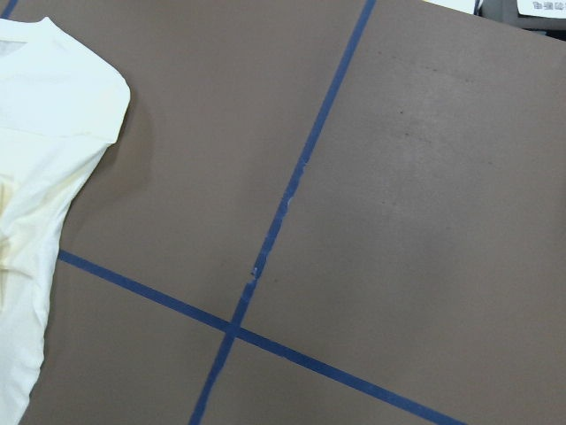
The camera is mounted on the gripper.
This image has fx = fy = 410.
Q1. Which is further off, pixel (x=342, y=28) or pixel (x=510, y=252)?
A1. Pixel (x=342, y=28).

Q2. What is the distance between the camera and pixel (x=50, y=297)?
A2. 40.3 cm.

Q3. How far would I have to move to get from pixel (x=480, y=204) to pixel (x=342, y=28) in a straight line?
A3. 23.7 cm.

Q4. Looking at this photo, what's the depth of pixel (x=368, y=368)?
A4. 36.8 cm.

